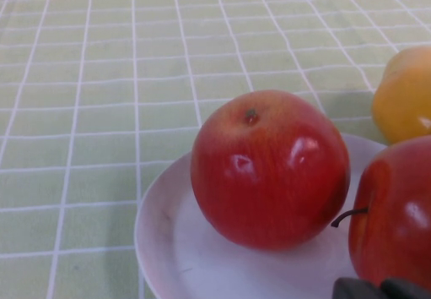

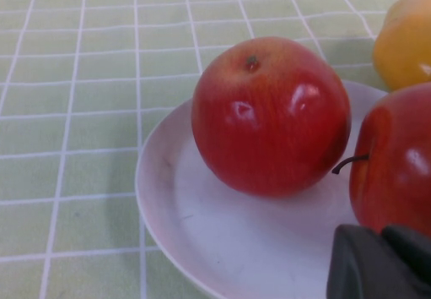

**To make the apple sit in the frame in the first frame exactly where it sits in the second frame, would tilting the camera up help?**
no

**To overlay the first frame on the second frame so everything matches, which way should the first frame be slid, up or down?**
up

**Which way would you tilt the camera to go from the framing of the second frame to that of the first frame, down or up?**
up

